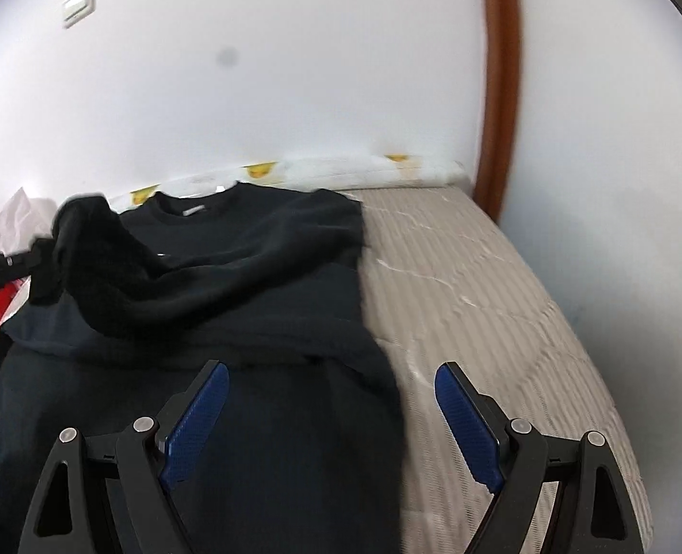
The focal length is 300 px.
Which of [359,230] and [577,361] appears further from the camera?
[359,230]

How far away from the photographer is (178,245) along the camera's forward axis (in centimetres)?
34.3

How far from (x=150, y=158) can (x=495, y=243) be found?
58.7 cm

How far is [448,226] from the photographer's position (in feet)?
1.229

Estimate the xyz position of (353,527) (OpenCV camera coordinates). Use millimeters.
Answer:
(9, 139, 123)

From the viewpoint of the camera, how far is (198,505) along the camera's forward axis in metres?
0.127

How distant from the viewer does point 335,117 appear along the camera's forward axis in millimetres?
440

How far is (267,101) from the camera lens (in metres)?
0.414

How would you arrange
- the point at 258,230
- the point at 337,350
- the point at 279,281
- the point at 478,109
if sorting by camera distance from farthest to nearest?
the point at 478,109 > the point at 258,230 > the point at 279,281 > the point at 337,350

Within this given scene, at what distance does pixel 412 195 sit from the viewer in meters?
0.434

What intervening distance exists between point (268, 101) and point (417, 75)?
247mm

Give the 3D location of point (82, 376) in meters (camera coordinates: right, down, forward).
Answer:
(-0.238, 0.089, 0.186)

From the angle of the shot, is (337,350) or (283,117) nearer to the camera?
(337,350)

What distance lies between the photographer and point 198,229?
0.373 metres

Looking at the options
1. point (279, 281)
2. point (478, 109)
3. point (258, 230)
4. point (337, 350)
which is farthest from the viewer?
point (478, 109)

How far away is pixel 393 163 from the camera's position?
45.8 cm

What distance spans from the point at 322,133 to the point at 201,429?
0.473 m

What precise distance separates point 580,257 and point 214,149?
0.612m

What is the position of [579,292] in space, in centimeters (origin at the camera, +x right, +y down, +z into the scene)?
(36.0, 1.9, 34.2)

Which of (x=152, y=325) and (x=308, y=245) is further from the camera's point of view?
(x=308, y=245)

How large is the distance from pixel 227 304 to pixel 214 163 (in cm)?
33.3

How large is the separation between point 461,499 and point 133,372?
276mm

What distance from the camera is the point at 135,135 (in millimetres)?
408
